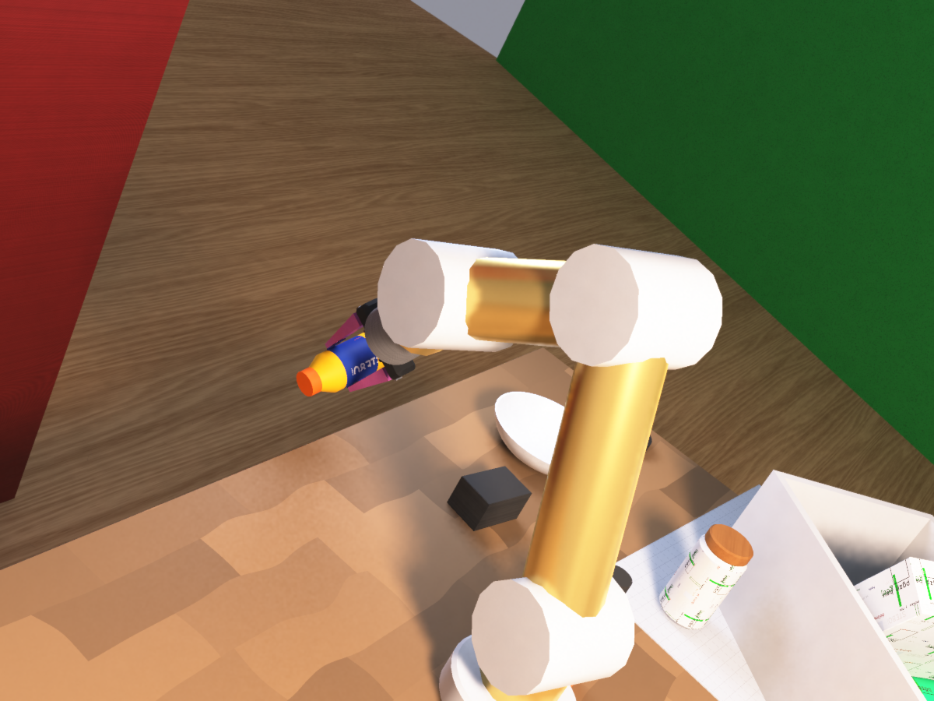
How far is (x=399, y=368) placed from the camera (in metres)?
1.24

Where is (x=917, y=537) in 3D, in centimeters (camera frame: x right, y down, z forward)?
(57.7, 24.0, 151.7)

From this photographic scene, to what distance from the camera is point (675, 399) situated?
12.570 ft

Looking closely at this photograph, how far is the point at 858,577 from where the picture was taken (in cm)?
154.3

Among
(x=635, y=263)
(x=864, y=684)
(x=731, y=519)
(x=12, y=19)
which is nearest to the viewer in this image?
(x=635, y=263)

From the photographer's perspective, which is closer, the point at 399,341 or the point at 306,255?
the point at 399,341

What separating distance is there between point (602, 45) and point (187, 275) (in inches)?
131.80

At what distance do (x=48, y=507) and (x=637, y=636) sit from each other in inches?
51.06

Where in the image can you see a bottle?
[338, 367]

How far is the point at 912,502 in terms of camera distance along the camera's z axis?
157.43 inches

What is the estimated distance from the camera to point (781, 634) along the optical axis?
52.38 inches

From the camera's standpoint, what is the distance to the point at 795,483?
1.42 meters

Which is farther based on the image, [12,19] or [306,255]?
[306,255]

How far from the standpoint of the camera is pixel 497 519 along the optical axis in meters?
1.37

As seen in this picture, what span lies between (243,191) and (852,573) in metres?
2.58

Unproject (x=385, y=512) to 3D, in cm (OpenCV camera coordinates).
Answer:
(-8.9, 17.8, 130.3)

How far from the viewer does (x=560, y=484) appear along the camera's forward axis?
1026 mm

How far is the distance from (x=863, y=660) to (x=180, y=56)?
377.7 centimetres
